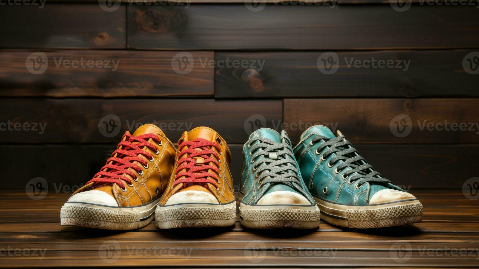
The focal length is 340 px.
Set the gripper width for the teal canvas sneaker at column 350, row 184: how wide is it, in m? 0.099 metres
What's the z-distance of the teal canvas sneaker at column 350, row 184 from the camera, in m? 0.463 metres
So how far away from us is the gray shoelace at column 348, row 160 in this picture, in m? 0.494 metres
For my depth test, please say which of the white rubber toe cap at column 191, row 198 and the red shoelace at column 126, row 160 is the farther object. the red shoelace
